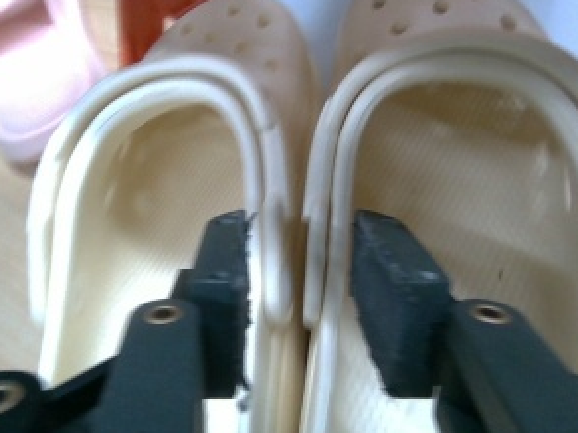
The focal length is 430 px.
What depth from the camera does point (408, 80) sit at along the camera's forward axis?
0.100 meters

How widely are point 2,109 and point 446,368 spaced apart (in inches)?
12.98

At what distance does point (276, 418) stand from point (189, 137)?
10.2 cm

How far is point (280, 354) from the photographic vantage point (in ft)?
0.329

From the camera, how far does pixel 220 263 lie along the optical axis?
0.272ft

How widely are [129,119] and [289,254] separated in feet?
0.206

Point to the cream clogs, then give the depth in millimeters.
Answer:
(400,184), 136 millimeters

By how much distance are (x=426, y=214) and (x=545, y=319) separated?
0.042 metres

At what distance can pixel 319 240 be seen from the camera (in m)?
0.105

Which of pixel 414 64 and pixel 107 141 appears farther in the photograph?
pixel 107 141

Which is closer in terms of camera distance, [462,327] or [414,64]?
[462,327]

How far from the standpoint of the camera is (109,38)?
1.137ft

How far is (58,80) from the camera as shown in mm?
304

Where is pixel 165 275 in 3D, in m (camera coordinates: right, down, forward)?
(-0.046, 0.022, 0.156)

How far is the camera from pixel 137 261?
0.521 feet

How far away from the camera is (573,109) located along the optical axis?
0.096m

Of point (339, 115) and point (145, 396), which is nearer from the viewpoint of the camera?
point (145, 396)

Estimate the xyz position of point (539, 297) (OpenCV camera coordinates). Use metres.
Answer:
(0.065, 0.021, 0.115)
